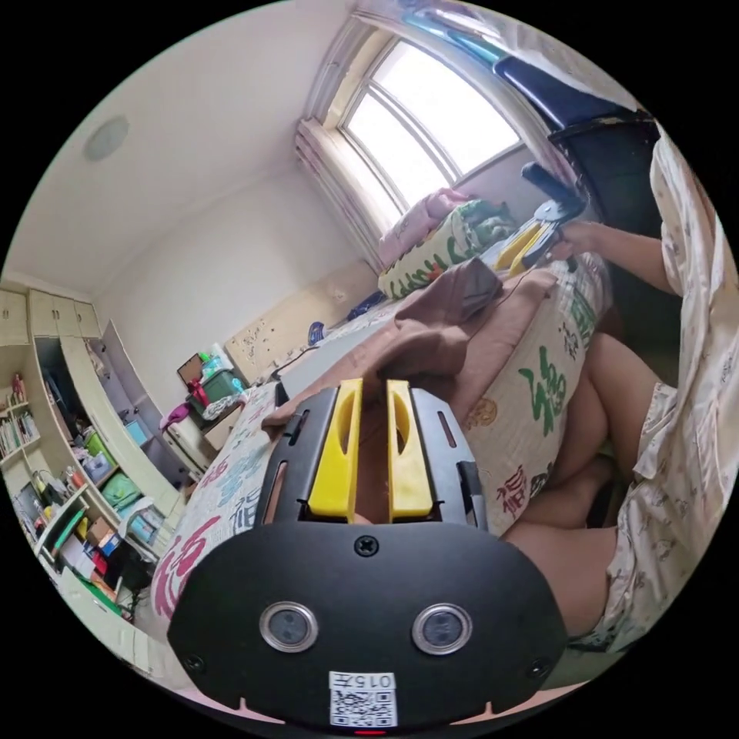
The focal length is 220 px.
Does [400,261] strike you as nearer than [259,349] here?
Yes

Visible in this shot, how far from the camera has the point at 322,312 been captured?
9.984ft

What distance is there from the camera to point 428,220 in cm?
130.4

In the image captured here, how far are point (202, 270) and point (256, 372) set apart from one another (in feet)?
5.818

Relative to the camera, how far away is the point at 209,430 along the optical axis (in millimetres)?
1986

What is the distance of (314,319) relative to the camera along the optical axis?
2.998m

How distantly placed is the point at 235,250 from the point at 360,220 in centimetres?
187.6

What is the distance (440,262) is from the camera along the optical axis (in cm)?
131.2

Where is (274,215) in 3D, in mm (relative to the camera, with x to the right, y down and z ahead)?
(-1555, -2552, 2604)

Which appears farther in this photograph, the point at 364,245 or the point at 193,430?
the point at 364,245

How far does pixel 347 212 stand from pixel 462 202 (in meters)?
1.876

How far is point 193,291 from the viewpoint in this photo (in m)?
2.315

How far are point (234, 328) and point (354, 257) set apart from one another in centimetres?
214.9

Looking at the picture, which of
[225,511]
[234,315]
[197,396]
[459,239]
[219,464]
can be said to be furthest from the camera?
[234,315]

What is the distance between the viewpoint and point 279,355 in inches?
110.93

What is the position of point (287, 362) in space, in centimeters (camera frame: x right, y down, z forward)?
(-100.7, -18.6, 240.8)

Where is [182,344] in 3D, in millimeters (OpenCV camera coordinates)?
(-2726, -478, 2330)

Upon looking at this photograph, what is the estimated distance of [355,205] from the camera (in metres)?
2.277

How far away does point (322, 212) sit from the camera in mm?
2875

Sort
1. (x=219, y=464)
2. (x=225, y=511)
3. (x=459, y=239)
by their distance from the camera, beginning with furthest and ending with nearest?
1. (x=459, y=239)
2. (x=219, y=464)
3. (x=225, y=511)

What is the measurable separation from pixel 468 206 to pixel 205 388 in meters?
3.196

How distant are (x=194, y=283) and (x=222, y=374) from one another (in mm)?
1516

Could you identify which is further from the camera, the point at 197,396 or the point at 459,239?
the point at 197,396
